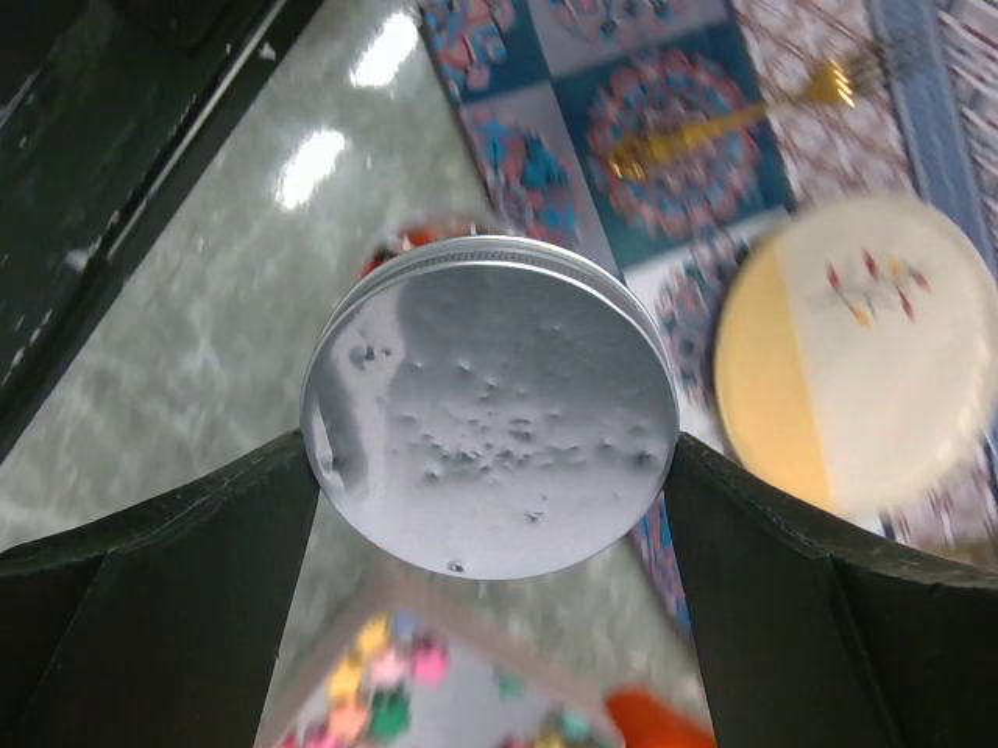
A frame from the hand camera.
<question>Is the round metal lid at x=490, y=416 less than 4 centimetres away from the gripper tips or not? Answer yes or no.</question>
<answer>Yes</answer>
